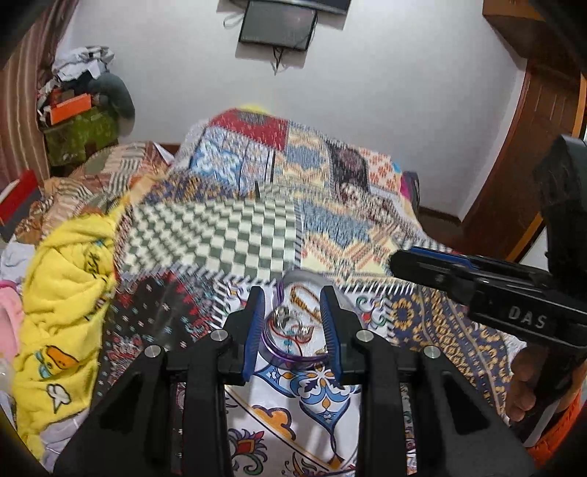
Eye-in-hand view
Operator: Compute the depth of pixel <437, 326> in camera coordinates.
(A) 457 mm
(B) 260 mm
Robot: (B) 260 mm
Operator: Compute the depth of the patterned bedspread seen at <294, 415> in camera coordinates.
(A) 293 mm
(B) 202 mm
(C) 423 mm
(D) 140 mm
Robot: (D) 140 mm
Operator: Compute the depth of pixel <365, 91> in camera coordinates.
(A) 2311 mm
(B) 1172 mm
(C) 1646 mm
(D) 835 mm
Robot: (B) 1172 mm
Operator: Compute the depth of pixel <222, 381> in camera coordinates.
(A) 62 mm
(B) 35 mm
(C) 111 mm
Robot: (A) 62 mm
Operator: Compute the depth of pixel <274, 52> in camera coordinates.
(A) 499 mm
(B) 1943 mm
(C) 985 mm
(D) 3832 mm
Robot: (C) 985 mm
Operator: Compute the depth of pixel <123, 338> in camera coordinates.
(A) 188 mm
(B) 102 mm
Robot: (A) 188 mm
